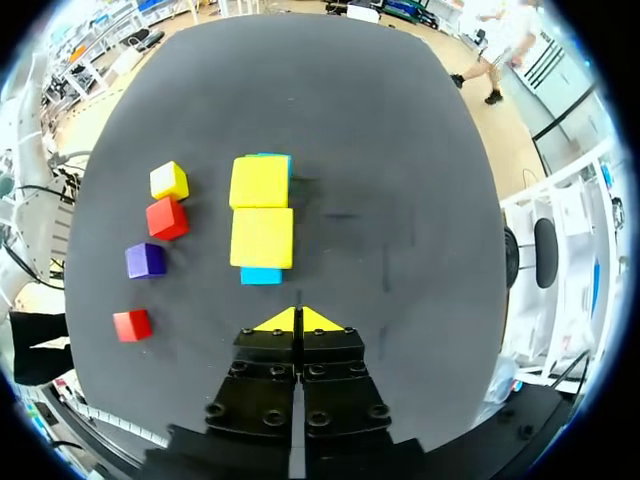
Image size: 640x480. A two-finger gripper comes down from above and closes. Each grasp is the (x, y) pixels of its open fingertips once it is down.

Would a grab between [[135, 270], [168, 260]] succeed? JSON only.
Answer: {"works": true}

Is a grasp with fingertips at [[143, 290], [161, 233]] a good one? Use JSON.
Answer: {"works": false, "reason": "blocked"}

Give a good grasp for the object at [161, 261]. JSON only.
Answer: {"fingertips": [[139, 238], [166, 290]]}

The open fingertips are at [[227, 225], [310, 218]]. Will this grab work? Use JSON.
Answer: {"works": true}

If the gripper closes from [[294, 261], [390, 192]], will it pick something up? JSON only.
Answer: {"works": false, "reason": "finger_hits_object"}

